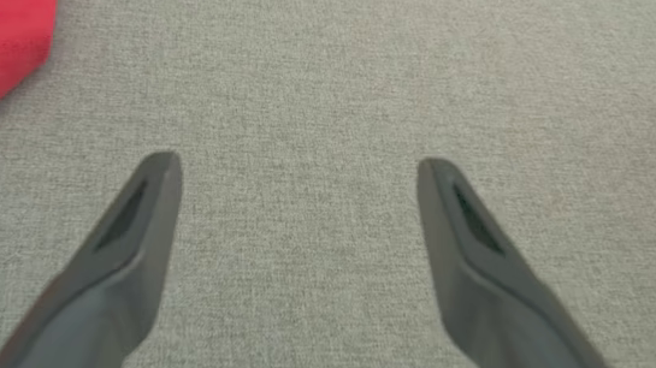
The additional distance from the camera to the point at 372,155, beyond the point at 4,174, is 49 millimetres.
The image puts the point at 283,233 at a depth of 221 millimetres.
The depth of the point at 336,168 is 244 millimetres.
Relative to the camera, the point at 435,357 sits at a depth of 212 millimetres.
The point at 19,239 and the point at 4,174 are 28 millimetres apart.
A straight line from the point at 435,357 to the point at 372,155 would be 85 millimetres long.
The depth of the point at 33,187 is 203 millimetres.
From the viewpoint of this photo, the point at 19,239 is 192 millimetres away.
